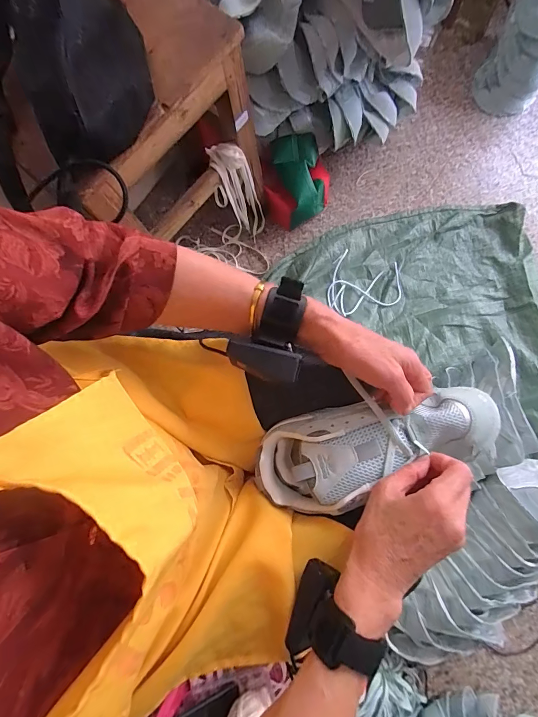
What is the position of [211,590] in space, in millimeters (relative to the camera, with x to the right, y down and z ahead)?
(-50, 220, 343)

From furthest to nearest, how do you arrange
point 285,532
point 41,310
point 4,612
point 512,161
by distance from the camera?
point 512,161, point 285,532, point 41,310, point 4,612

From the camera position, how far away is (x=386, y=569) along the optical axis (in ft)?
0.923

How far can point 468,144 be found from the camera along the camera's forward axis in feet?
2.767

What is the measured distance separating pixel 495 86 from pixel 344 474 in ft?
3.371

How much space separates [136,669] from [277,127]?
0.916 metres

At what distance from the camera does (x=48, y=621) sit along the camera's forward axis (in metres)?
0.212

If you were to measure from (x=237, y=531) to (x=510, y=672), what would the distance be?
0.714 m

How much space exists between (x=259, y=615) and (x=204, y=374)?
9.59 inches

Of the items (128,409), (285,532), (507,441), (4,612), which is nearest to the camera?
(4,612)

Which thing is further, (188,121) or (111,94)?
(188,121)

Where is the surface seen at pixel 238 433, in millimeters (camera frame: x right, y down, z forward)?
(-29, 83, 394)

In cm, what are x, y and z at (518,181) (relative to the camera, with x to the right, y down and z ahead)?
(62.0, -43.5, 80.2)

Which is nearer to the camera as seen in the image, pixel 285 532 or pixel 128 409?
pixel 128 409

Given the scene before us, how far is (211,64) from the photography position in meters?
0.467

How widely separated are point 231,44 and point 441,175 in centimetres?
62.0

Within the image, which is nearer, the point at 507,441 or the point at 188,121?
the point at 188,121

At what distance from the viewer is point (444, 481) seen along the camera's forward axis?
0.941ft

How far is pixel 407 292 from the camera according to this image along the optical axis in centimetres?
80.7

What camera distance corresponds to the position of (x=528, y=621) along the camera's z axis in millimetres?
646

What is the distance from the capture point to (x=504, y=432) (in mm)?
586

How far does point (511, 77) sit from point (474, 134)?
12.5cm

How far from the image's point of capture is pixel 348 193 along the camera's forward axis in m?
0.893
